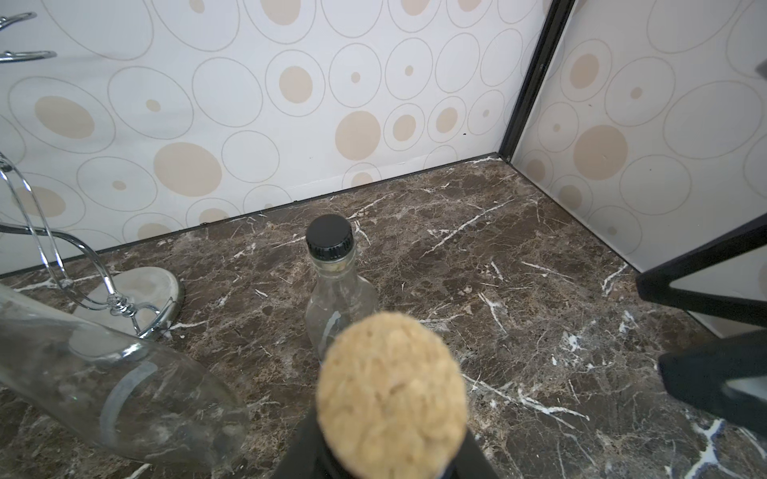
<question>Does the end effector need a leftward or rightward shift to align with the black cap?</question>
<answer>left</answer>
<question>Is the gripper pointing at the bottle located at (344, 296) tightly enough, meaning within 3 centimeters? Answer yes or no.</question>
<answer>no</answer>
<question>What distance lies between the cork and the tips of the gripper? Use cm. Roughly is fine.</question>
<answer>5 centimeters</answer>
<question>Along the gripper's forward direction, how far do the fingertips have left to the bottle located at (344, 296)? Use cm. Roughly is fine.</question>
<answer>9 centimeters</answer>
<question>in the cam frame, jaws up or down toward the black cap</question>
<answer>up</answer>
<question>What is the depth gap between the gripper fingertips and the black cap, along the approach direction only? Use cm. Roughly is fine.</question>
<answer>9 centimeters</answer>
